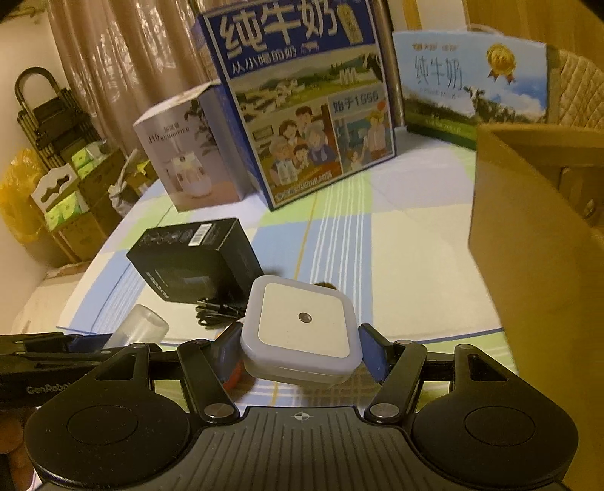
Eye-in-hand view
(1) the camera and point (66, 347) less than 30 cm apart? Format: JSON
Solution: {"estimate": true}
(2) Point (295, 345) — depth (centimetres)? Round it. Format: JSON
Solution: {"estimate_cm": 12}
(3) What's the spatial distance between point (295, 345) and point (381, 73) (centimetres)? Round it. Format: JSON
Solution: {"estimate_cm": 37}
